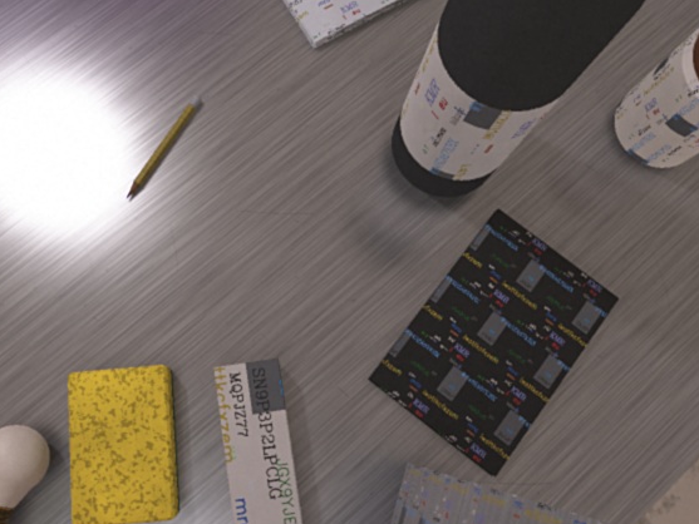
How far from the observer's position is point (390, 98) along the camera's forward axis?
0.57 meters

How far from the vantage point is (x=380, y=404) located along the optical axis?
0.52 m

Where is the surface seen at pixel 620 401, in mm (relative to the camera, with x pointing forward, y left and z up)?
(537, -208, -108)

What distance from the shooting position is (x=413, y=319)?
53.0cm

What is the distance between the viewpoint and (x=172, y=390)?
19.50 inches

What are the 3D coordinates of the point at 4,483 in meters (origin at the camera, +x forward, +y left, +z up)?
(0.433, 0.228, -0.146)

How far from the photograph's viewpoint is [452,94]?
1.375ft

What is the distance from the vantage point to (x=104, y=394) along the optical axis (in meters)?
0.47

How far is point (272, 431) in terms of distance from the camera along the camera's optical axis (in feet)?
1.53

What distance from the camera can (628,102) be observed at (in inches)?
22.32

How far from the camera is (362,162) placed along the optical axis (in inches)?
21.97
